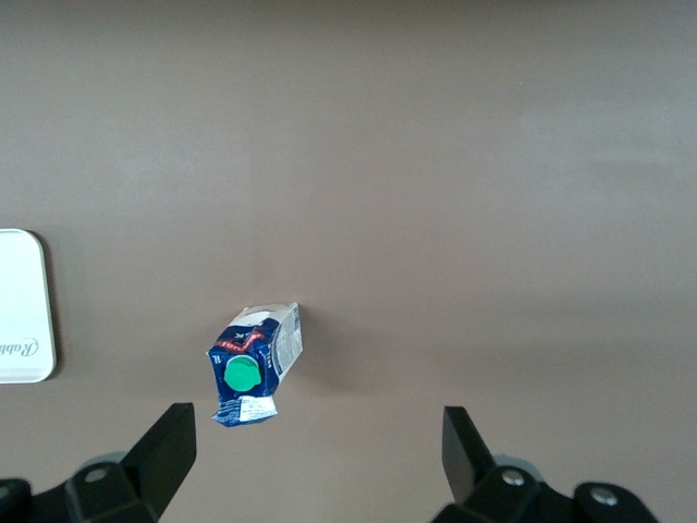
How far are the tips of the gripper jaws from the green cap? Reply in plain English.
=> The green cap is located 25.4 cm from the end effector's fingertips.
